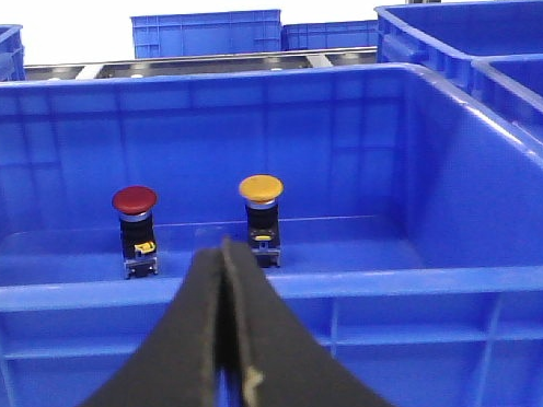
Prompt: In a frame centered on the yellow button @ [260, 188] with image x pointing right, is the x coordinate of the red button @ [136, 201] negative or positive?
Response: Negative

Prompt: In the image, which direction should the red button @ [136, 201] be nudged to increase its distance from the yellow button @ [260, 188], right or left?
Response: Left

